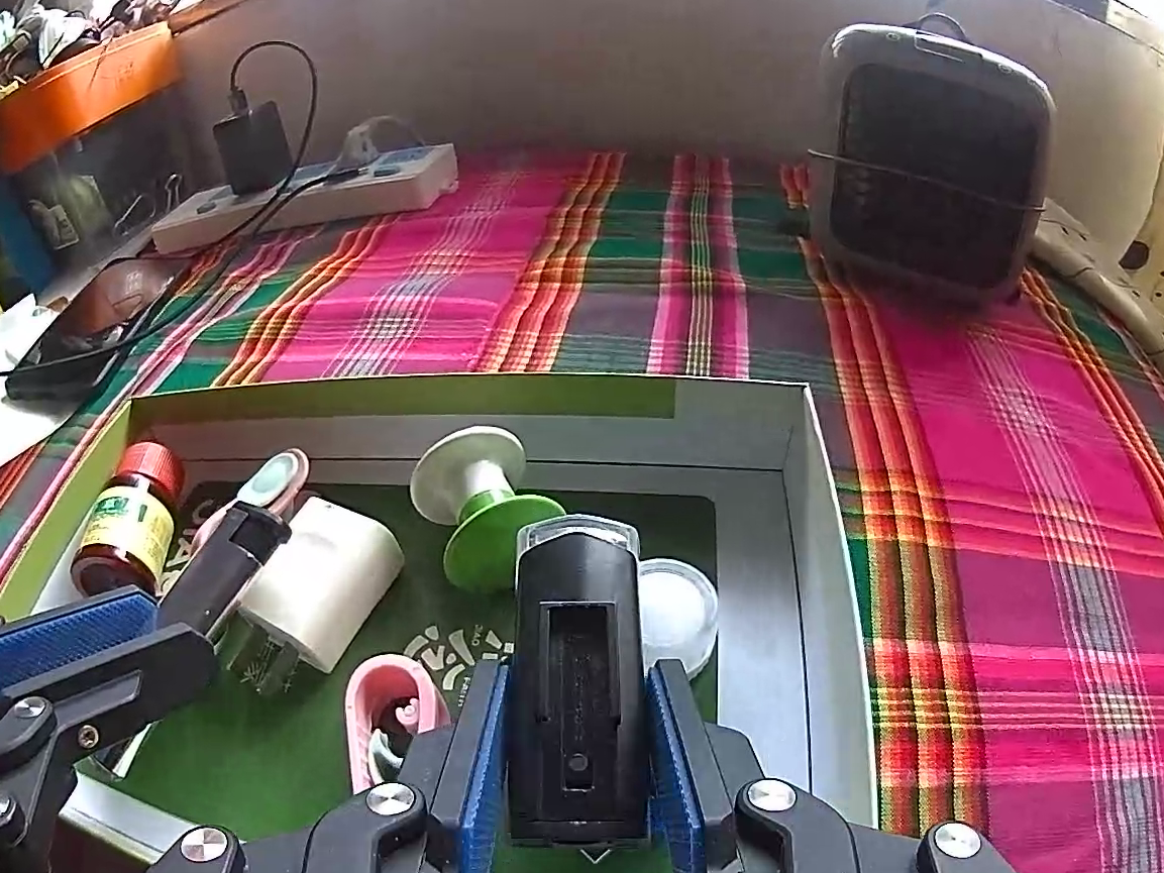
Which horizontal direction does the chunky black block @ (576, 685) take toward the white plug adapter in this image, right or left? left
Do you think the chunky black block @ (576, 685) is too wide for the gripper fingers if they open to 4.4 cm? no
If the small round white lid were picked up and set down at the white plug adapter, which way would it have moved across the image: left or right? left
